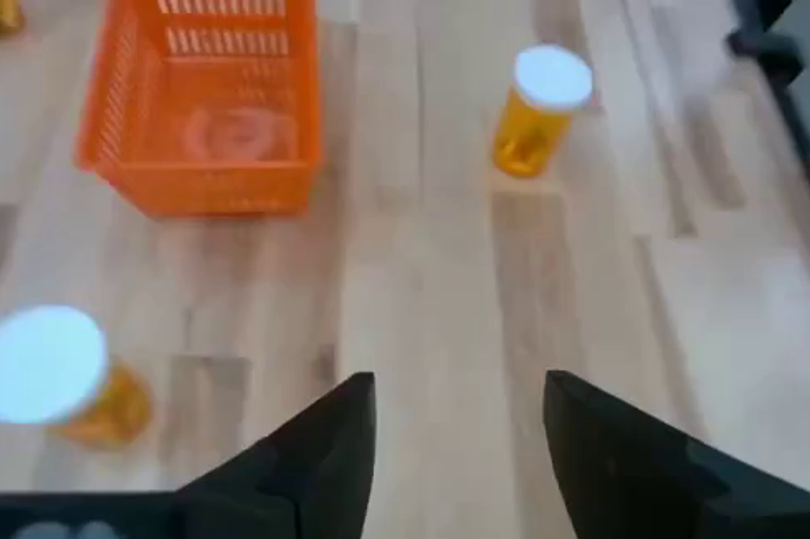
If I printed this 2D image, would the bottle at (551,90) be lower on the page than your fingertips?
No.
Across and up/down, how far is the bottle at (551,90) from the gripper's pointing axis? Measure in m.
The sideways and vertical offset from the gripper's axis to the bottle at (551,90) is 0.061 m to the right and 0.065 m up.
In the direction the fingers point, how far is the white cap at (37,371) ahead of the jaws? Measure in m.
That'd be 0.072 m.
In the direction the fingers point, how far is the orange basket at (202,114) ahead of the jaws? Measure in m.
That'd be 0.255 m.
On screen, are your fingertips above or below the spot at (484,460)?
The fingertips appear above the spot at (484,460) in the 2D image.
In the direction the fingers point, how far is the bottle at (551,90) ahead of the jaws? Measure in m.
That'd be 0.212 m.
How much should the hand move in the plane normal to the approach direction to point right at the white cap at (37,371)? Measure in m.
To line the gripper up with the white cap at (37,371) in its own frame, it should move 0.146 m to the left and 0.032 m down.
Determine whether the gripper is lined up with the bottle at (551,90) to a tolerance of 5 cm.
no
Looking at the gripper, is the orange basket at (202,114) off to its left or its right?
Going by the photo, left.
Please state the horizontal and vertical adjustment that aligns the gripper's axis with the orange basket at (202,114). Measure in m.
Move the gripper 0.145 m to the left and 0.052 m up.
